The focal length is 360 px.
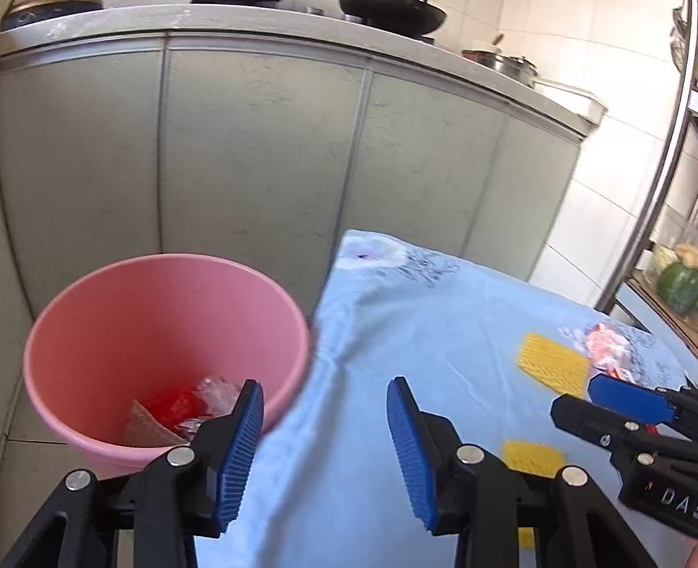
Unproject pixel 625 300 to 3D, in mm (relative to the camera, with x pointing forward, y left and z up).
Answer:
(526, -520, -24)

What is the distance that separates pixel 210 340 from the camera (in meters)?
0.367

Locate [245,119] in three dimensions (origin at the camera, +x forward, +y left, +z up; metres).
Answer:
(0.626, 0.196, 0.321)

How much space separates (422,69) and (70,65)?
2.361 feet

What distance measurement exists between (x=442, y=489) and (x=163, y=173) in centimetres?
72.6

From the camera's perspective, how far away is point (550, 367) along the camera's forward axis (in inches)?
11.70

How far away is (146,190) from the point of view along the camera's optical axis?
0.628 metres

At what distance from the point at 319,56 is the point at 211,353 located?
0.576 m

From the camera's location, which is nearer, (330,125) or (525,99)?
(330,125)

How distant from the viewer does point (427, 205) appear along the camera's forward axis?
891 millimetres

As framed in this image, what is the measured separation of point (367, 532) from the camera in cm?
16.2

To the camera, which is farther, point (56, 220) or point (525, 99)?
point (525, 99)

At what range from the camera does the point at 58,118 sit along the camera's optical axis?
46.5 centimetres

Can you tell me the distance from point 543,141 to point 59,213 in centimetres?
125.4

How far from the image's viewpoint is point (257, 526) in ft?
0.473

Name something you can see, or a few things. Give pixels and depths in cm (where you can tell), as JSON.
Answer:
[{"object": "light blue cloth", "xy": [418, 346], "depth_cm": 30.9}, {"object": "pink bucket", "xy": [164, 346], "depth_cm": 35.1}, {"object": "metal shelf rack", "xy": [674, 145]}]

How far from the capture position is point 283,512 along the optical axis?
0.517ft

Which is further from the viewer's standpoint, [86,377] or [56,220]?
[56,220]
